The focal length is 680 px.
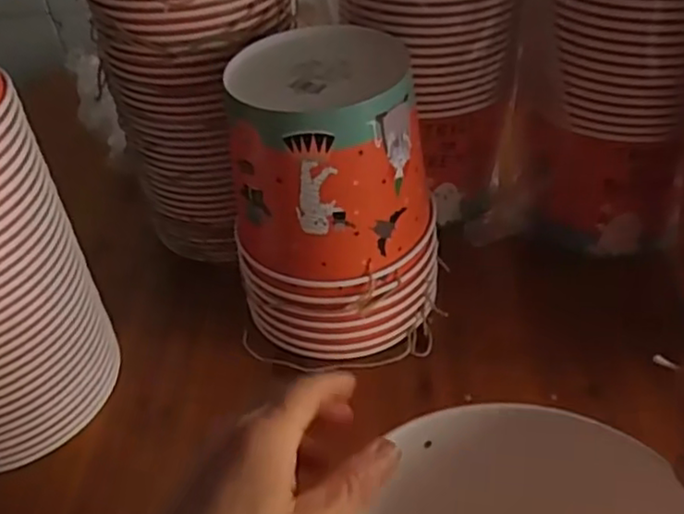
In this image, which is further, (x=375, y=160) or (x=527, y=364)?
(x=527, y=364)

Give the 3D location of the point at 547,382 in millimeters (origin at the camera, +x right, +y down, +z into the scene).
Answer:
(158, 96, 521)

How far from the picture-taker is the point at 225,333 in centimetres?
58.4

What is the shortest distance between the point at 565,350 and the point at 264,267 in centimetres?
24.9

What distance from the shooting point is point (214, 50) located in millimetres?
517

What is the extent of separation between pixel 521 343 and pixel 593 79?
211 mm

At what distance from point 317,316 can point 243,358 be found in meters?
0.083

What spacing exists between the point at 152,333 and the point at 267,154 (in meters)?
0.223

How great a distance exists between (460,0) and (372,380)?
0.292m

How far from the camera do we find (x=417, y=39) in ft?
1.722

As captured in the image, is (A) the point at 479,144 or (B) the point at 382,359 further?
(A) the point at 479,144

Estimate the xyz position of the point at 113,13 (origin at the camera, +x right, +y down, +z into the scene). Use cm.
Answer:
(-17.0, -18.1, 50.4)

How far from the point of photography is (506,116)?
0.628 m

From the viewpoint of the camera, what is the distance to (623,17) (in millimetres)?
467

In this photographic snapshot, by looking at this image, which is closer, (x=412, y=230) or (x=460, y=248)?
(x=412, y=230)

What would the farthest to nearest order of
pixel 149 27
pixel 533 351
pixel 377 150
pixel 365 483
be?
pixel 533 351 > pixel 149 27 > pixel 377 150 > pixel 365 483

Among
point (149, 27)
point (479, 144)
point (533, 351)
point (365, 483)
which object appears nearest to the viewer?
point (365, 483)

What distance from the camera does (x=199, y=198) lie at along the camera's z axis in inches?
24.07

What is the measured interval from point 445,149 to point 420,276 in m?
0.129

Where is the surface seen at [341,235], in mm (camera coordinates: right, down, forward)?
(0, -15, 476)

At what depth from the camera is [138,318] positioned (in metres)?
0.607

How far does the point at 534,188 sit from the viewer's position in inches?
24.07

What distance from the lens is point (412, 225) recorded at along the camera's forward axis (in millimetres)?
506
